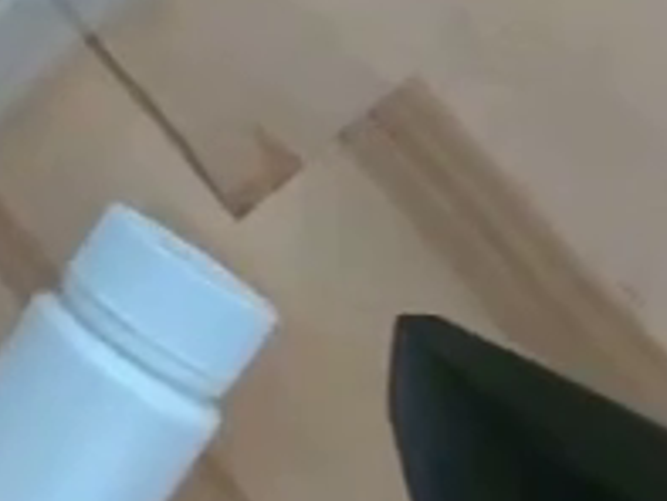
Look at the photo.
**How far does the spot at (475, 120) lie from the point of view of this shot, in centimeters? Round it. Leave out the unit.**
22

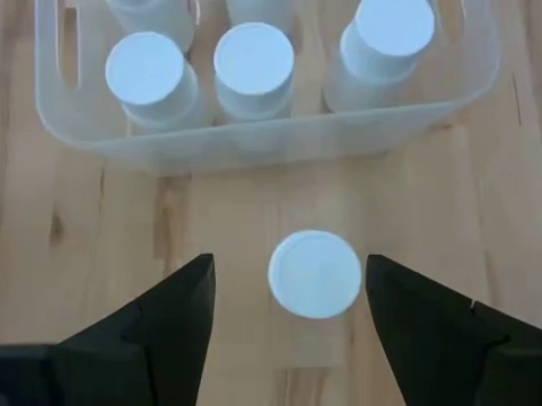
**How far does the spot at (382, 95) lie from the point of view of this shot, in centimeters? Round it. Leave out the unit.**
19

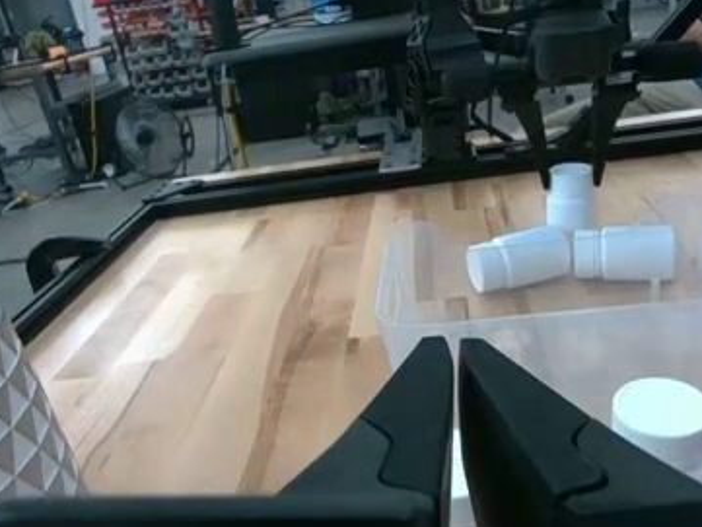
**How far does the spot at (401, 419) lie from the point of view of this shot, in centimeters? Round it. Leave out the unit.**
8

